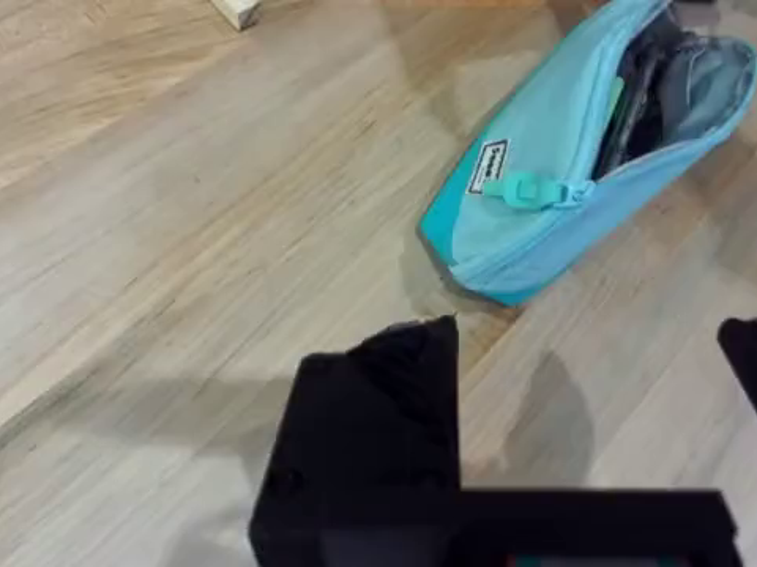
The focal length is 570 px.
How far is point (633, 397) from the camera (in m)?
0.355
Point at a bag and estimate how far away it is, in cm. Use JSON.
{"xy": [631, 101], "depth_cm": 35.7}
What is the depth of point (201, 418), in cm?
28.1
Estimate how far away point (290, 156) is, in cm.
32.6
